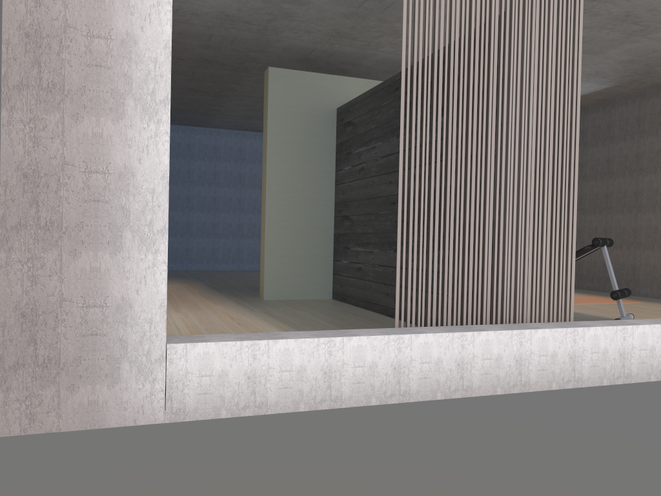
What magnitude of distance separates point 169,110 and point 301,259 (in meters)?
4.19

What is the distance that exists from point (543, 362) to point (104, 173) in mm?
2219

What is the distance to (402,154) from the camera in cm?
280

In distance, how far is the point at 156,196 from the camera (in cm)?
221

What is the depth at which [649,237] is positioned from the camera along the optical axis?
7550 millimetres

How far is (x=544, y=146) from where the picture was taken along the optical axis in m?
3.12

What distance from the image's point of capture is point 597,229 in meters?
8.37

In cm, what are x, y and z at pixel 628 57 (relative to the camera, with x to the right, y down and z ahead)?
(330, -211, 633)

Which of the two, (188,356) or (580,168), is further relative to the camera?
(580,168)

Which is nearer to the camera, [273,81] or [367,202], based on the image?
[367,202]

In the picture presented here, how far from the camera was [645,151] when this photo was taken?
7626 millimetres

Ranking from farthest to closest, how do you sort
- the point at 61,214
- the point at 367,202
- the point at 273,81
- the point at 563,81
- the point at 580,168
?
the point at 580,168 → the point at 273,81 → the point at 367,202 → the point at 563,81 → the point at 61,214

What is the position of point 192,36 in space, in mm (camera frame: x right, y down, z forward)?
(-1445, -2216, 6002)

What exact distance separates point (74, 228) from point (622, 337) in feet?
8.92

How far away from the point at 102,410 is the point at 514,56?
259 centimetres

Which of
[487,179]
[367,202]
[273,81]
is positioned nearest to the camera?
[487,179]

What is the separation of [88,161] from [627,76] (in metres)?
6.96

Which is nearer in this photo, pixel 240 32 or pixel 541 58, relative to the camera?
pixel 541 58

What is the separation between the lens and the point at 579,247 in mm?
8691

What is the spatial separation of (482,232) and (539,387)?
0.83m

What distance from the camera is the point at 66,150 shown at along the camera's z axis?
209 cm

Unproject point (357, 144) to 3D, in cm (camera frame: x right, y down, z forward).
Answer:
(27, -106, 586)

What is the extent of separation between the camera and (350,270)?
5980 mm
